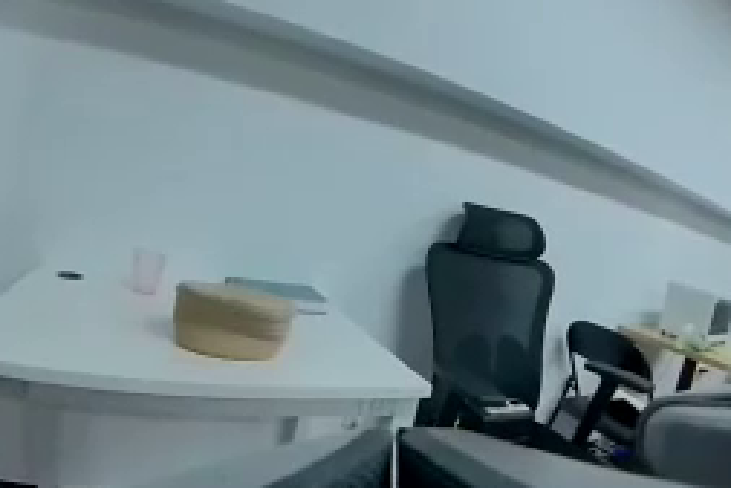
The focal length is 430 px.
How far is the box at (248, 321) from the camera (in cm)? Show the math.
Real size ≈ 20.6 cm
Opposite edges: (174, 321), (290, 321)
Size in the image = 290 - 174 = 116 px
Depth = focal length × real size / size in the image = 430 × 20.6 / 116 = 76.4 cm
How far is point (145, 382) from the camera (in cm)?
56.1
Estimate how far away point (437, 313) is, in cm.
132.1
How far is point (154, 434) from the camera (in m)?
1.070
